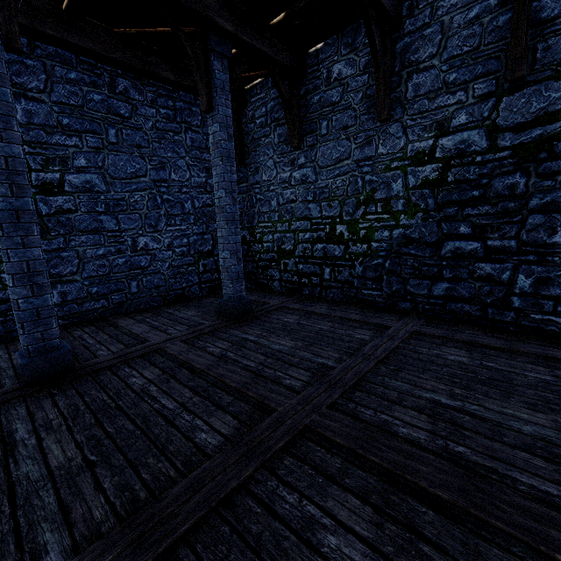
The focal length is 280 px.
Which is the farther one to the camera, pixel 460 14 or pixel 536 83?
pixel 460 14

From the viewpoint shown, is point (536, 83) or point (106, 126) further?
point (106, 126)

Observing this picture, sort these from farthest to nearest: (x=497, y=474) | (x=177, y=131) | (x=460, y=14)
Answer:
(x=177, y=131) → (x=460, y=14) → (x=497, y=474)

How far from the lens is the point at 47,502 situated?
1991 millimetres

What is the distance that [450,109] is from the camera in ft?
16.3

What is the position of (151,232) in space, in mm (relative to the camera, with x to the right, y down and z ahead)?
(-3360, -1241, 7289)

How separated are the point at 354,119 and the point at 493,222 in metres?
3.53

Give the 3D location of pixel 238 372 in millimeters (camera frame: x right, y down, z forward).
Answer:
(-542, 1193, 3654)

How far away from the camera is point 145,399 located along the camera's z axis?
3223 mm

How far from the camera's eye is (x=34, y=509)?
1.94 metres

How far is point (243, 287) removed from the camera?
6.11 m

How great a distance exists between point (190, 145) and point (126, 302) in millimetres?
4652

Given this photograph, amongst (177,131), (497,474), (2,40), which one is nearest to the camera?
(497,474)

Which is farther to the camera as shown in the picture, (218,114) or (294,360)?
(218,114)

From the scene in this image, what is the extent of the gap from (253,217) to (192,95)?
3547 mm

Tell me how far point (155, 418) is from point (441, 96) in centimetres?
665

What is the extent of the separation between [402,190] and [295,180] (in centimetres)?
286

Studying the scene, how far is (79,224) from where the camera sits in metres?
6.14

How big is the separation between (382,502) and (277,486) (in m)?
0.72

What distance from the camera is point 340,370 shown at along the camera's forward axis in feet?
11.7

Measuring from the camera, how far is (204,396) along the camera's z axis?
3.21 metres

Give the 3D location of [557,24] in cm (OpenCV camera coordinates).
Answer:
(393, -365, 399)

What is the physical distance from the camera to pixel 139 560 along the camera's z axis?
1573mm
